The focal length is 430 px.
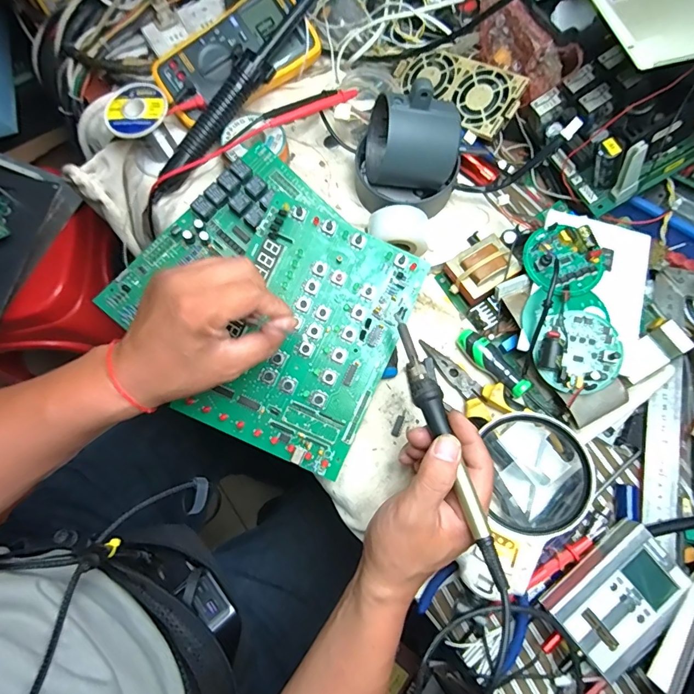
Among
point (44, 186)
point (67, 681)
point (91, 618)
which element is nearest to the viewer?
point (67, 681)

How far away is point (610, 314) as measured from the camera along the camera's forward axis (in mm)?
385

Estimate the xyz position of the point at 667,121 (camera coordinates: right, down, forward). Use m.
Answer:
(0.271, -0.190, 0.362)

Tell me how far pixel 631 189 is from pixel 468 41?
9.00 inches

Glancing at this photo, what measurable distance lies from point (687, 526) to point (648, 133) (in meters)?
0.337

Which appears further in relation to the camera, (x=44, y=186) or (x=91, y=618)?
(x=44, y=186)

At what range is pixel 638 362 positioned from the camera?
37.9 cm

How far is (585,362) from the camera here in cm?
37.3

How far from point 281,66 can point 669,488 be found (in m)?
0.578

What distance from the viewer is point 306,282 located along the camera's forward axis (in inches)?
15.38

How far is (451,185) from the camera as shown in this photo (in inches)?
17.44

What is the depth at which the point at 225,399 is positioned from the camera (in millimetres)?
378

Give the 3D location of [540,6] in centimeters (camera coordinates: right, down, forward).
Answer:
(18.5, -32.5, 41.0)

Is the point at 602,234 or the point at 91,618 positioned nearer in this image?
the point at 91,618

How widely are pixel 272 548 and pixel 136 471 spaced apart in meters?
0.194

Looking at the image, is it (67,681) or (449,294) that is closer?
(67,681)

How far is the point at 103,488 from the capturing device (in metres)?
0.513

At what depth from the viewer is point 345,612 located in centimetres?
32.8

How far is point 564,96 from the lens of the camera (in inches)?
16.07

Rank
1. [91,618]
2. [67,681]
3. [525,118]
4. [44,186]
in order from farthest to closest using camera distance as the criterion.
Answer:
[44,186] → [525,118] → [91,618] → [67,681]

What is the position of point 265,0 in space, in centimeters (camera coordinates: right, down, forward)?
(-8.9, -37.9, 47.0)

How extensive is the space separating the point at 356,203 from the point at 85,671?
457 millimetres

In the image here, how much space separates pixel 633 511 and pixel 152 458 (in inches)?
20.69
